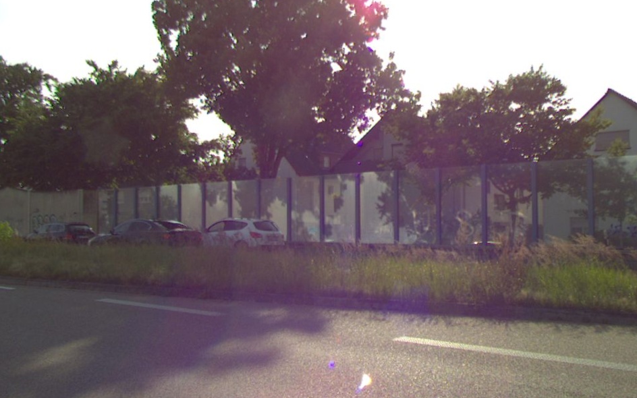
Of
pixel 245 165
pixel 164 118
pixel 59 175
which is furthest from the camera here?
pixel 245 165

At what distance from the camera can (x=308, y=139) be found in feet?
108

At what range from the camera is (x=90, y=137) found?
138 feet

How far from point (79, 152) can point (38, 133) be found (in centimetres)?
524

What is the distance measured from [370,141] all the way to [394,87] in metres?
19.0

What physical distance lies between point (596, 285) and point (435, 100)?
21.1 m

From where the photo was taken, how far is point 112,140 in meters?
42.1

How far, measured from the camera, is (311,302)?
10.4 m

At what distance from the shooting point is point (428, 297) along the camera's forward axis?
9.74 metres

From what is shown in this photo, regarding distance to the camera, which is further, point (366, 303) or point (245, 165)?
point (245, 165)

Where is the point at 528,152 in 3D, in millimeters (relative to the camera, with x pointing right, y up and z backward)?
(8855, 1929, -27973)

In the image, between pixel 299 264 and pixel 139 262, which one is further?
pixel 139 262

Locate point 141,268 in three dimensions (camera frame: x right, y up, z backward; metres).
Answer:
(-3.33, -1.27, -12.86)

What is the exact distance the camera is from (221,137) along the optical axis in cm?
4039

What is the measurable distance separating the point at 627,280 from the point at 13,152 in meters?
48.7

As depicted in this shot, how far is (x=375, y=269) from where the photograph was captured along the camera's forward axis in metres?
11.3

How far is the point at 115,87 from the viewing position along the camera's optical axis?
46.1 meters

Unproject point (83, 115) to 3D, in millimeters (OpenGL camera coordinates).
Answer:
(-16162, 5586, -47212)

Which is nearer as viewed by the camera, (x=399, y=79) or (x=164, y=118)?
(x=399, y=79)

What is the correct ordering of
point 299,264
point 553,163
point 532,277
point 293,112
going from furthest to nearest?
point 293,112, point 553,163, point 299,264, point 532,277

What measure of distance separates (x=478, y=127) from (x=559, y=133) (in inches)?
140

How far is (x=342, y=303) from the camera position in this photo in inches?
400

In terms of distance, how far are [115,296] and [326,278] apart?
12.6 feet
